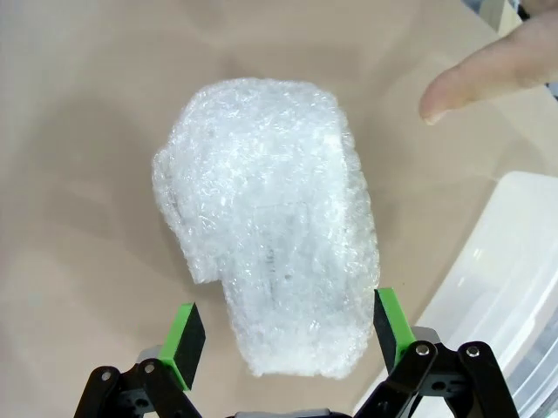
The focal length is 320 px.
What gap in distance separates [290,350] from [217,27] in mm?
171

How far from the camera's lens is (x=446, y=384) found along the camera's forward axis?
0.083m

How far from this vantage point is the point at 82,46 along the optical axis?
141mm

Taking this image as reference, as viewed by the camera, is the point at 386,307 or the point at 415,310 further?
the point at 415,310

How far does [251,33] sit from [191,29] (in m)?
0.034

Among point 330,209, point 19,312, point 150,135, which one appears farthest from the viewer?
point 19,312

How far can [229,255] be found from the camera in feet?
0.367

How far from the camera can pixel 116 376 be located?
89 mm

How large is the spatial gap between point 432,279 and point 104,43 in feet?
0.957

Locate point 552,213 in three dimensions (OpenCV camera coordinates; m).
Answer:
(0.176, 0.000, 0.152)

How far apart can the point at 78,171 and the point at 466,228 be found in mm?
286

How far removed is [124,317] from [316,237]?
0.173 m

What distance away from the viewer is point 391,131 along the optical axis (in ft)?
0.630

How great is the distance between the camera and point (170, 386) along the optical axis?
0.086 meters

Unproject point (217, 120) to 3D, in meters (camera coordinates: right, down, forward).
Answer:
(-0.022, -0.032, 0.104)

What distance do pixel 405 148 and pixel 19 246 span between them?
281 millimetres

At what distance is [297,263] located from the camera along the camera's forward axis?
0.115m

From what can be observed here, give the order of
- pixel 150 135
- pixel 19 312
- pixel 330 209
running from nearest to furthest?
1. pixel 330 209
2. pixel 150 135
3. pixel 19 312

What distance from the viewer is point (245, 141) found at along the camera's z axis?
103 mm

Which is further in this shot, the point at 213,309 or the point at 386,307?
the point at 213,309

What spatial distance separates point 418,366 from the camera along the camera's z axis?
8.4 cm

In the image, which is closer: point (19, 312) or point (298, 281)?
point (298, 281)

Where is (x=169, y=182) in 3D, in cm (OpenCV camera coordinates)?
(-4.0, -1.2, 10.9)
